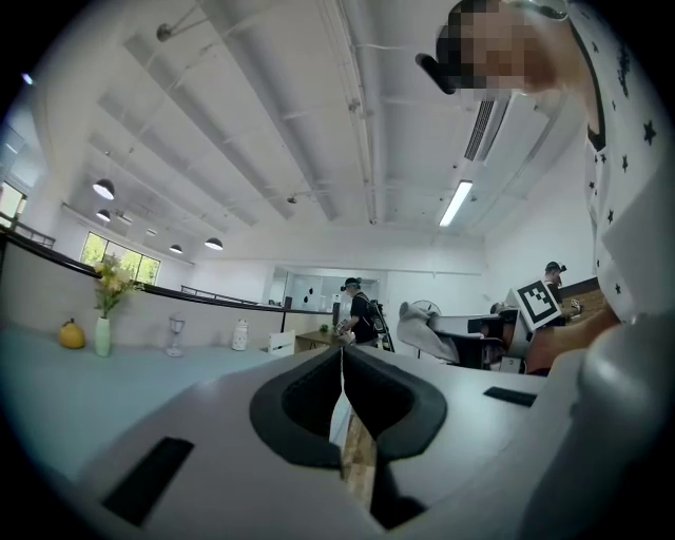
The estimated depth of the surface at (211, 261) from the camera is 507.0 cm.
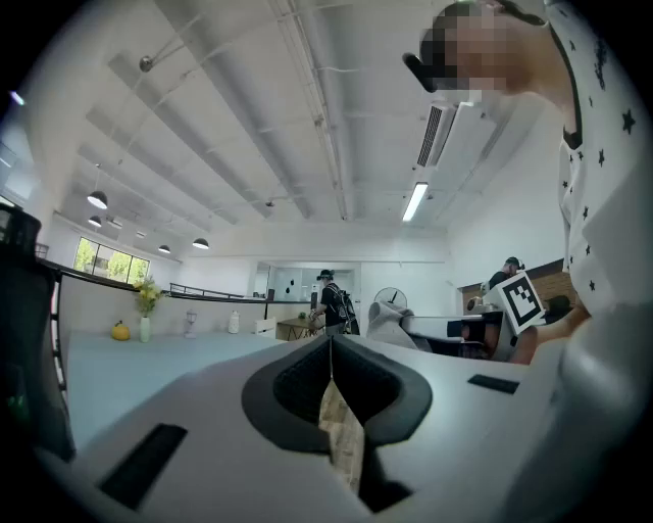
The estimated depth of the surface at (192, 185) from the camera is 317.5 cm.
